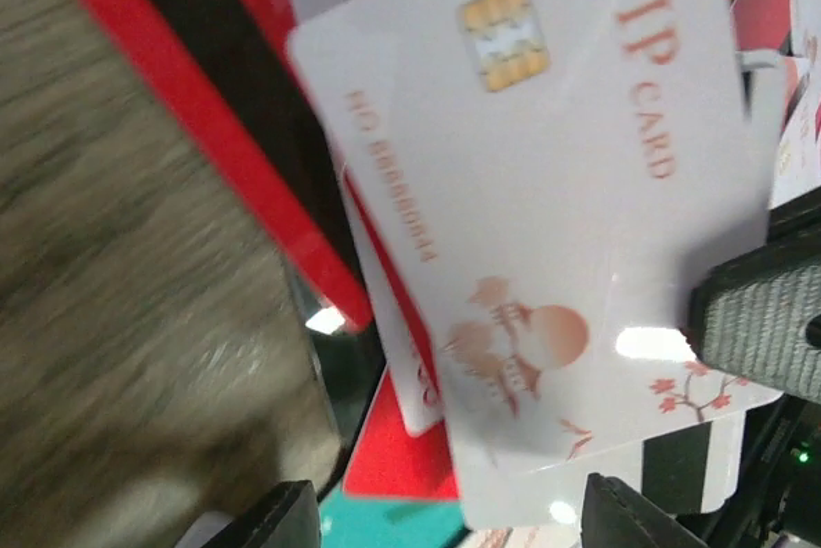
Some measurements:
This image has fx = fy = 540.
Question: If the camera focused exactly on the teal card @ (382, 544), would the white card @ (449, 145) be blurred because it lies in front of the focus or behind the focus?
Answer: in front of the focus

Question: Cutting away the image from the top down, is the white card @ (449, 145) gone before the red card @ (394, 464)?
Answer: yes

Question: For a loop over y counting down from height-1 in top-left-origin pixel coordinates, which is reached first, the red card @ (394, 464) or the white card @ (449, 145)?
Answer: the red card

